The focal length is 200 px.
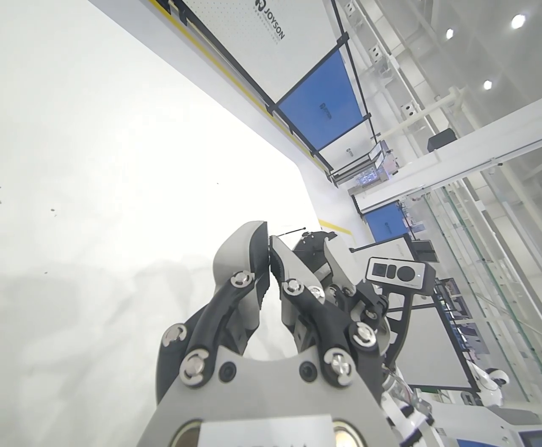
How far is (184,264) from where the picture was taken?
0.224 metres

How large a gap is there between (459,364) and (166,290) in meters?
1.240

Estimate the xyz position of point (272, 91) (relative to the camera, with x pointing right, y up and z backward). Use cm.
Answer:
(5.3, 166.4, -218.3)

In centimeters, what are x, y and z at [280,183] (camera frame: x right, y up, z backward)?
(3.6, 14.6, -52.1)

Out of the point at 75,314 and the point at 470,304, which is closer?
the point at 75,314

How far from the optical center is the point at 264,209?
0.411 meters

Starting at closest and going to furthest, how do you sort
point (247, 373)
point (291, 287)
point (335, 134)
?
point (247, 373) → point (291, 287) → point (335, 134)

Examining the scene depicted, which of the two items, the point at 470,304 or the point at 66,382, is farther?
the point at 470,304

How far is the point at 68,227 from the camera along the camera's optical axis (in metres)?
0.154

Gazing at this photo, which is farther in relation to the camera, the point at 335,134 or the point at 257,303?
the point at 335,134

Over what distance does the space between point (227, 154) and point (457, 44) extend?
491.8 centimetres

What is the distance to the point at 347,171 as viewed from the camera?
356.5 centimetres

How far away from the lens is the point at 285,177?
1.825 ft

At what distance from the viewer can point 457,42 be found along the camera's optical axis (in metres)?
2.829

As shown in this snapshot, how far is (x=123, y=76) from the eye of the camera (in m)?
0.245

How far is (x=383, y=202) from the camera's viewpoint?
356.0 centimetres

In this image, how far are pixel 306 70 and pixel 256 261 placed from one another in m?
2.631

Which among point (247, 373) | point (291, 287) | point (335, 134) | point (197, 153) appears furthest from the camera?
point (335, 134)

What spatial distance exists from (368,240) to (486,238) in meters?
2.066

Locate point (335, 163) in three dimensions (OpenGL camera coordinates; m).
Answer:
(1.267, 1.360, -3.559)

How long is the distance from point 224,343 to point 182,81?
0.435 metres

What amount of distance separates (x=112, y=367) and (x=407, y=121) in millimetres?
4708

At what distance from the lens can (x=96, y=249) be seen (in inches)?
6.45
